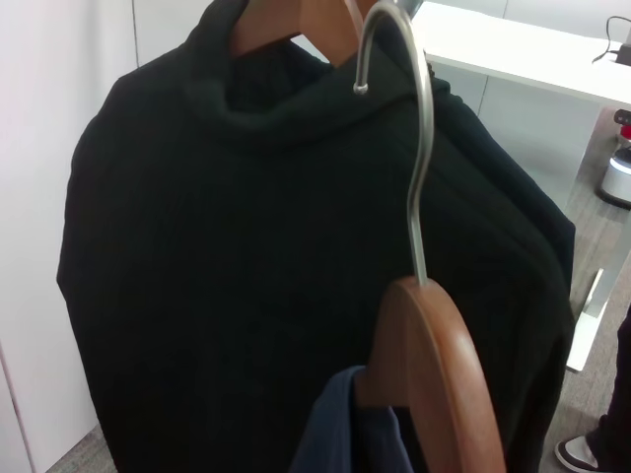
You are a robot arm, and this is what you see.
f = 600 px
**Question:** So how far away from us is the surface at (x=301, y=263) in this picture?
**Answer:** 17.5 inches.

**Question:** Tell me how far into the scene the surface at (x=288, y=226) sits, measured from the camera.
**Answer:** 17.4 inches.

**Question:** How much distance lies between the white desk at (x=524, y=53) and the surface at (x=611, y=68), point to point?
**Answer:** 9.5 inches.

